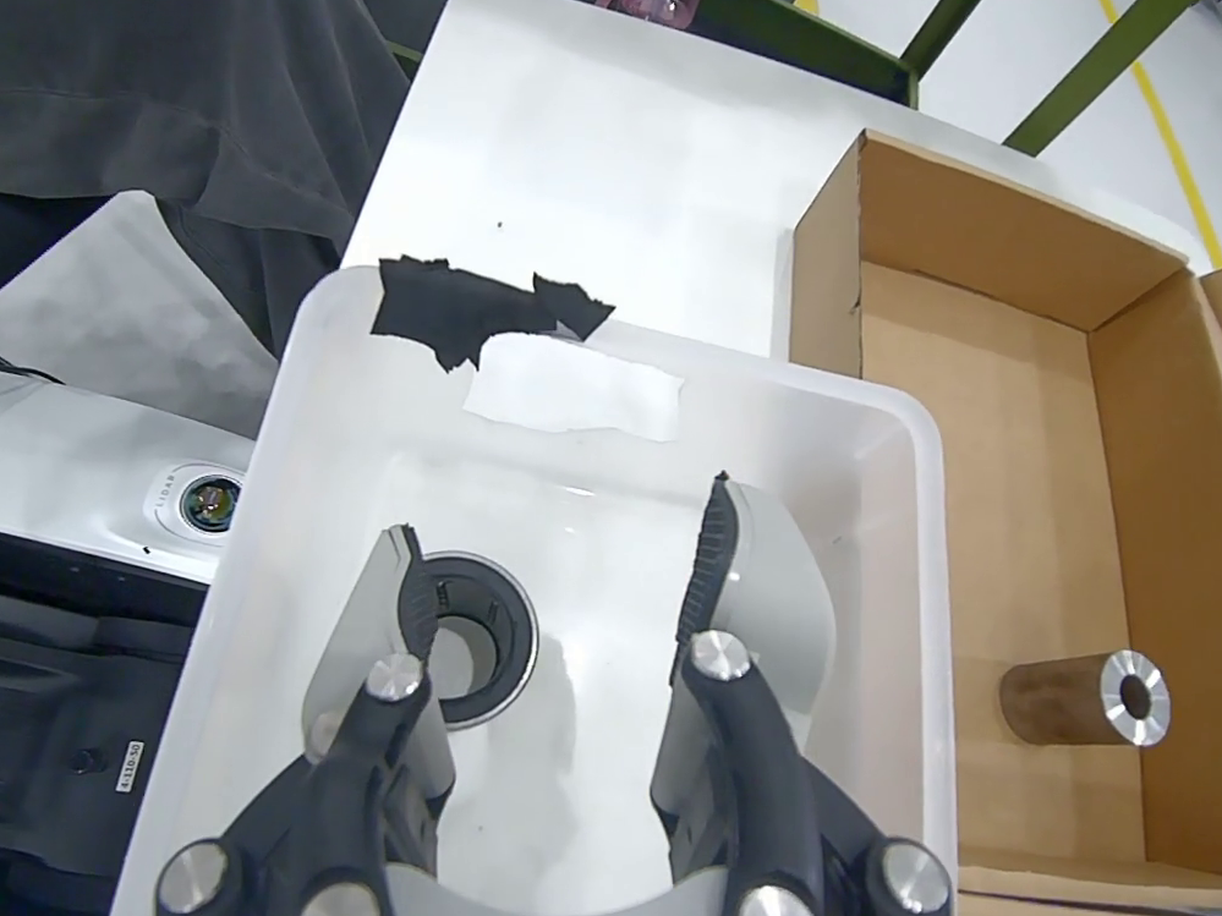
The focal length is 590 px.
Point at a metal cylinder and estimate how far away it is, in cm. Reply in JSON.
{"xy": [1086, 702], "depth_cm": 23.1}
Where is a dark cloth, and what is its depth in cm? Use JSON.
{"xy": [67, 65], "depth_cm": 30.9}
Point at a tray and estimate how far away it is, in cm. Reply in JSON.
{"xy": [311, 334], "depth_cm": 16.1}
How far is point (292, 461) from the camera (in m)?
0.156
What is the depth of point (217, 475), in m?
0.472
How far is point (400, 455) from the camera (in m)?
0.257
